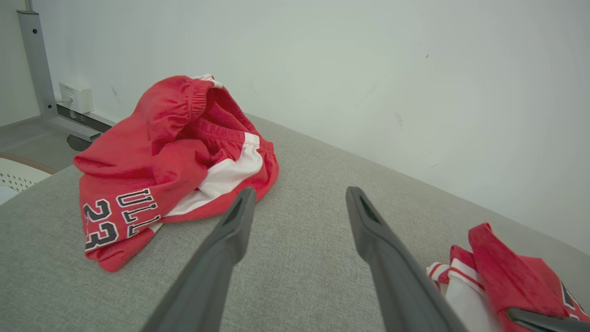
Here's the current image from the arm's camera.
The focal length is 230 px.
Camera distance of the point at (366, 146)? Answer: 667 millimeters
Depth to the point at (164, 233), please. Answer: 196 millimeters
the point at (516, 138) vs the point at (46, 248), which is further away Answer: the point at (516, 138)
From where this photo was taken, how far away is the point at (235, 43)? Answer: 608 millimeters
